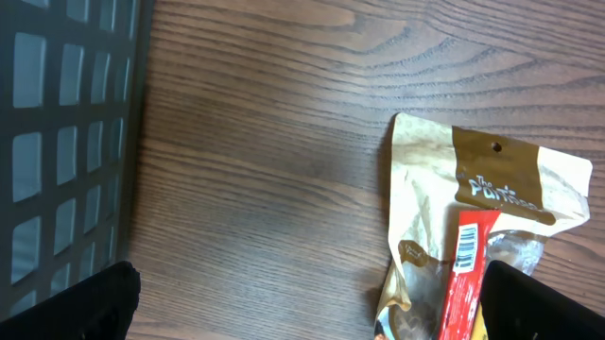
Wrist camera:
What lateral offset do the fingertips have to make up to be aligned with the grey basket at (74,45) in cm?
10.0 left
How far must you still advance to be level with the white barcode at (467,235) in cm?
8.8
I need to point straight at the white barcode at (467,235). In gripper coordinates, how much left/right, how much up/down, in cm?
10.7 right, 5.2 down
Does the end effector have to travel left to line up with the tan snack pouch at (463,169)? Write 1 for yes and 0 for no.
0
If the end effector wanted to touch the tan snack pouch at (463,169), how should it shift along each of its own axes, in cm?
11.2 right, 2.0 down, 12.1 forward
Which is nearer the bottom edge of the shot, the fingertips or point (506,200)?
the fingertips
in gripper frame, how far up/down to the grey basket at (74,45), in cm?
6.3 up
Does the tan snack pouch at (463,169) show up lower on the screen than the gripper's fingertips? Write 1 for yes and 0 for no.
0
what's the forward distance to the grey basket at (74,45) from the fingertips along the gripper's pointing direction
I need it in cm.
7.3
